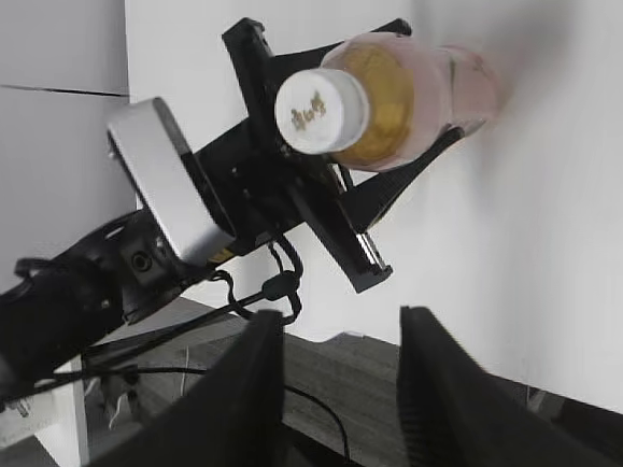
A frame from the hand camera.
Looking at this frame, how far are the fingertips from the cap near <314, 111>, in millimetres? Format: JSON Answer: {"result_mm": 106}
